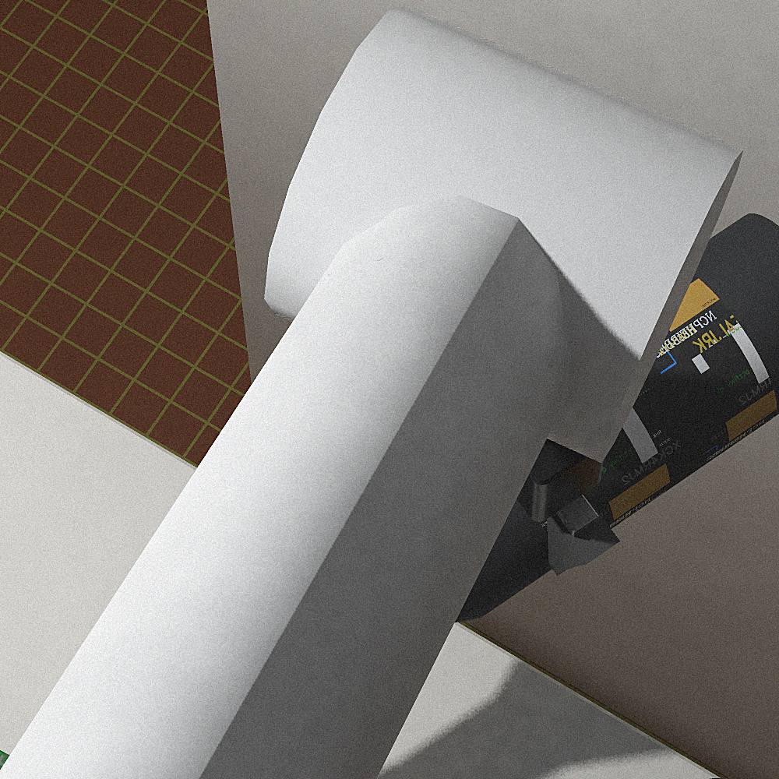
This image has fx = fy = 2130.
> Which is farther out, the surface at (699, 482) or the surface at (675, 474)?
surface at (699, 482)
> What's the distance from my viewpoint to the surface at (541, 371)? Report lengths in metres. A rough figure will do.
0.55
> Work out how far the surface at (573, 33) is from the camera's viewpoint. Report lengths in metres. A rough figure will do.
0.93
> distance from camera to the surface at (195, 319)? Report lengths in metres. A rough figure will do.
1.93
